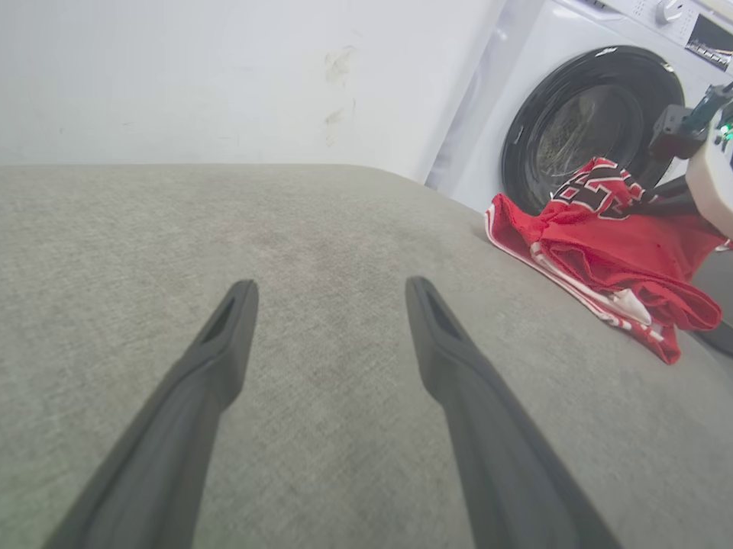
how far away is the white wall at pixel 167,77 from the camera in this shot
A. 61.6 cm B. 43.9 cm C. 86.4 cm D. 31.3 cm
B. 43.9 cm
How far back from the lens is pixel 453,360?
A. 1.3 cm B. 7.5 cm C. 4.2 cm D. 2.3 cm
B. 7.5 cm
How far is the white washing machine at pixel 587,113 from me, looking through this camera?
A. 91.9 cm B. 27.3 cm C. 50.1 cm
A. 91.9 cm
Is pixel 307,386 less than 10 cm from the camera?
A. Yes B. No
B. No
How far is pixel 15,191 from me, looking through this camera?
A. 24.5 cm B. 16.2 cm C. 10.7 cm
B. 16.2 cm
